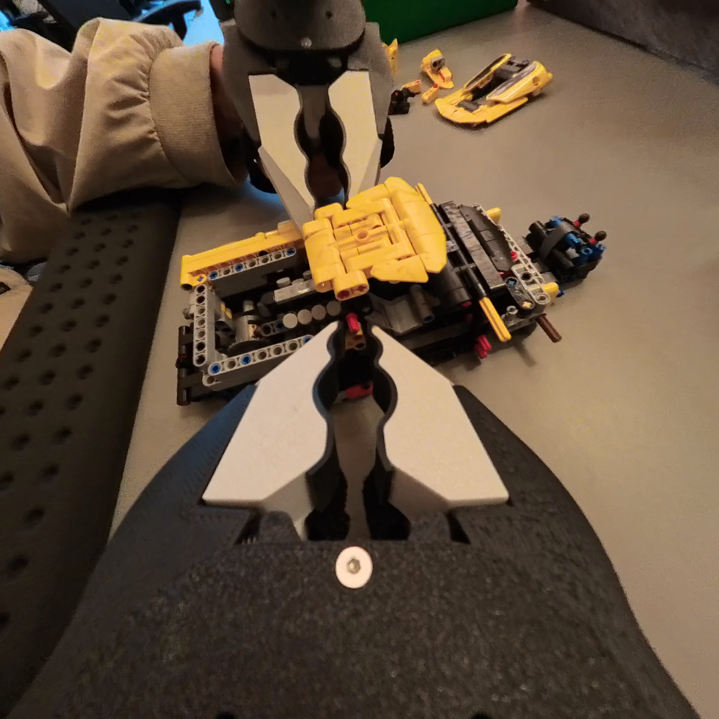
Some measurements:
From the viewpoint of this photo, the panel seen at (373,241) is 6 inches away.
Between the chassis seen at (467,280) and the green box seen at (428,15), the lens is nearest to the chassis.
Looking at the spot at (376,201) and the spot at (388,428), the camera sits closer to the spot at (388,428).
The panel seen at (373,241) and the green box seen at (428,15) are 19 inches apart.
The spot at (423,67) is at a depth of 14 inches.
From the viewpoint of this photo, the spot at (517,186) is 9 inches away.
